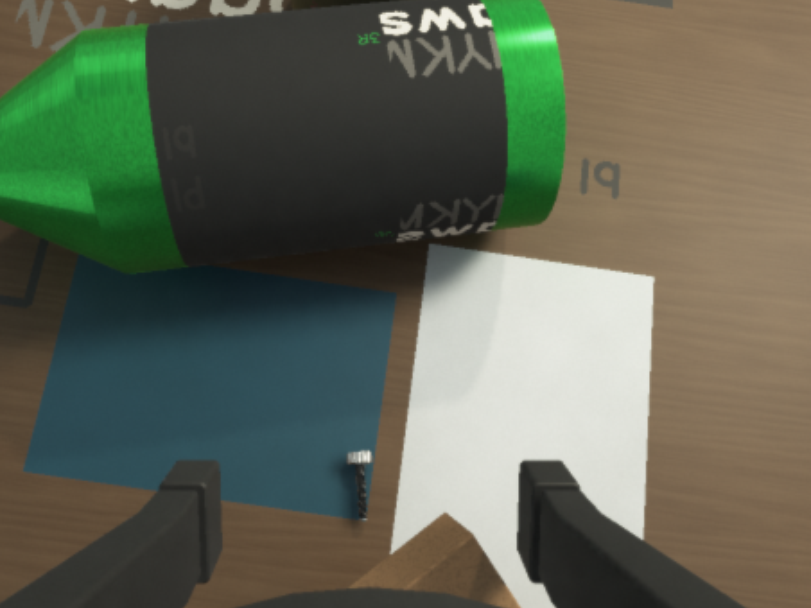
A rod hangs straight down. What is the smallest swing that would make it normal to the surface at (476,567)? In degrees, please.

24

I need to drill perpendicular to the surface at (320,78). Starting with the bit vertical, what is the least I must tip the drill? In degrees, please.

6

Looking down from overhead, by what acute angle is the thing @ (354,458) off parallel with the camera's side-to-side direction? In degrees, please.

85

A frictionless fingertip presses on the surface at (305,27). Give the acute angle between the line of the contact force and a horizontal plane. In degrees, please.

65

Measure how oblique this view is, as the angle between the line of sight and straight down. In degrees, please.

18

